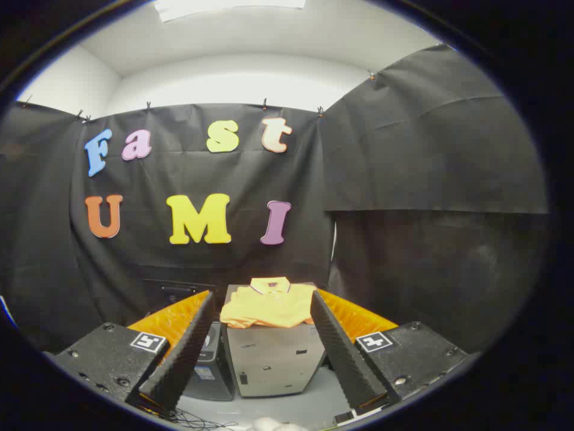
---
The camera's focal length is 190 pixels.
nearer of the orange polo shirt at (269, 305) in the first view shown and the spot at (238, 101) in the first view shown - The orange polo shirt at (269, 305) in the first view shown.
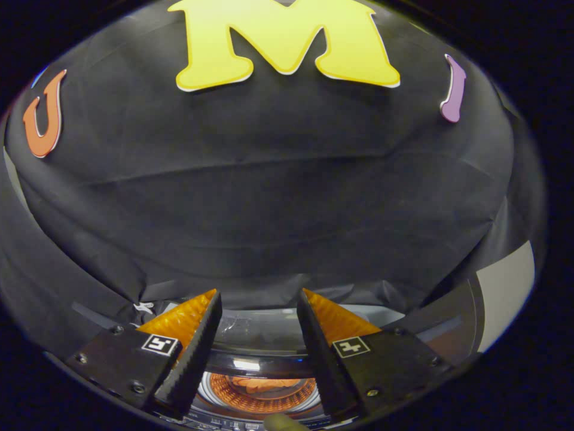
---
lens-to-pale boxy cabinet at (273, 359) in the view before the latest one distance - 50cm.
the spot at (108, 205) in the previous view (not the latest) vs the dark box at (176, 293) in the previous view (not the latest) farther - The spot at (108, 205) in the previous view (not the latest).
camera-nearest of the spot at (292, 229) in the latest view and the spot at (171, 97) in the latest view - The spot at (171, 97) in the latest view.
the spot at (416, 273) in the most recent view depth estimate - 74cm.
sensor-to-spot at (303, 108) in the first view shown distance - 118cm.
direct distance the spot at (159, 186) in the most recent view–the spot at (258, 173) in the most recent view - 22cm.
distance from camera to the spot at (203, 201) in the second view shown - 40cm.
